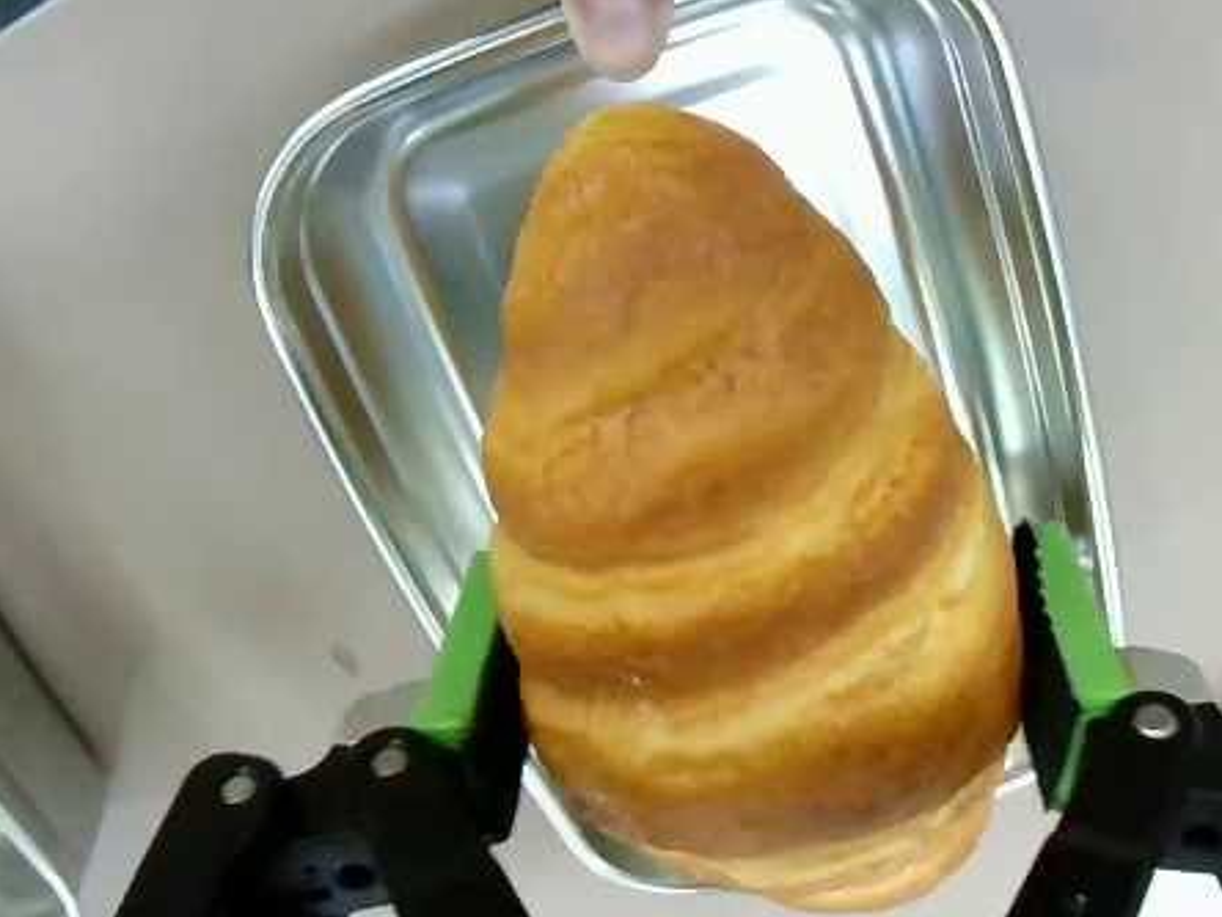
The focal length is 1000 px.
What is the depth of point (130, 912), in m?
0.07
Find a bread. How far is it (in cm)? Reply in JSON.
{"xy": [736, 524], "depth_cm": 10.2}
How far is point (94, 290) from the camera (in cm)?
20.2
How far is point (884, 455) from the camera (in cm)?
10.6
